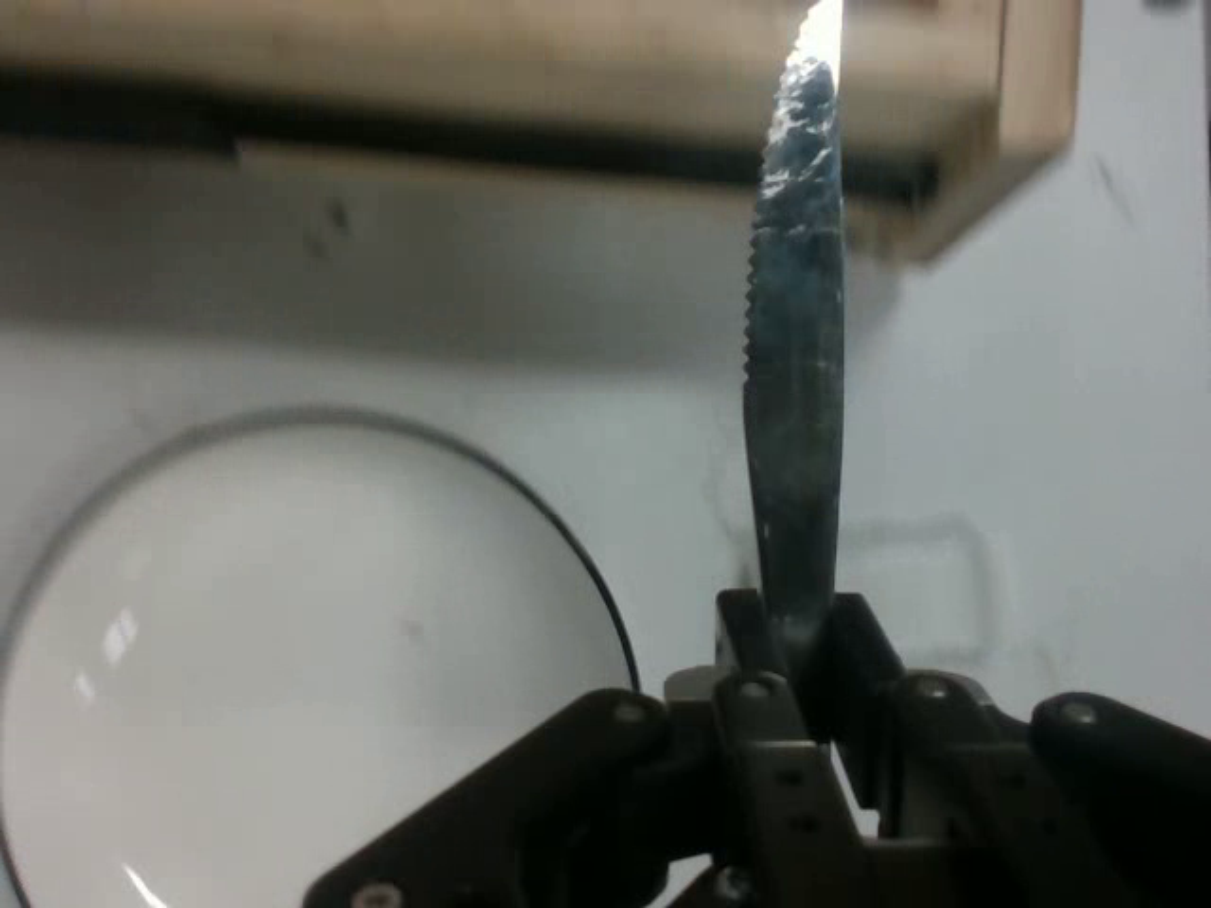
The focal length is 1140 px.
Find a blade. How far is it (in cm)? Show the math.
Location: (797, 279)
Edges: (747, 338), (842, 340)
Apparent span = √((842 - 747)² + (340 - 338)²) = 95 px
Actual span ≈ 1.4 cm
Distance = focal length × actual span / apparent span = 1140 × 1.4 / 95 = 16.8 cm
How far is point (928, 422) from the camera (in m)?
0.368
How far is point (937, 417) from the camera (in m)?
0.369
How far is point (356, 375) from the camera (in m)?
0.368
